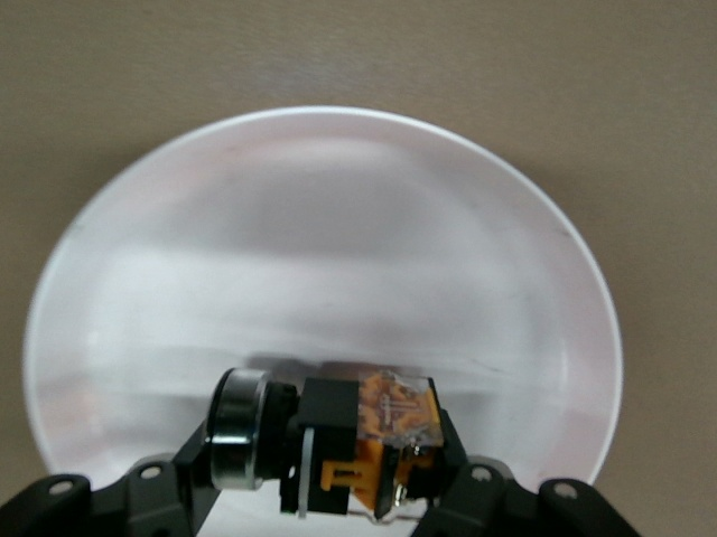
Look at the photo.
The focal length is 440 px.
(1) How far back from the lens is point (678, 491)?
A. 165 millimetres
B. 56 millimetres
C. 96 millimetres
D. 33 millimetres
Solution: A. 165 millimetres
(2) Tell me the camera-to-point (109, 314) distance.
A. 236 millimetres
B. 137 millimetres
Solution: B. 137 millimetres
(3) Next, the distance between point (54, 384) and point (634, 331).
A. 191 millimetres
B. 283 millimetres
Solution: A. 191 millimetres
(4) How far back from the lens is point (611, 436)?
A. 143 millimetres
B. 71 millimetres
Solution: A. 143 millimetres
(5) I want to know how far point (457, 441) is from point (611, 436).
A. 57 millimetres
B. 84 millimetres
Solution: A. 57 millimetres
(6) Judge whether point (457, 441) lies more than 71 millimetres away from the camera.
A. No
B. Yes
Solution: B. Yes
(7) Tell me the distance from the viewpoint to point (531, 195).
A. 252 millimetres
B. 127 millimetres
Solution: B. 127 millimetres
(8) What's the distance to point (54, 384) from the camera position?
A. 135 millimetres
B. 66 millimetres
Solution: A. 135 millimetres
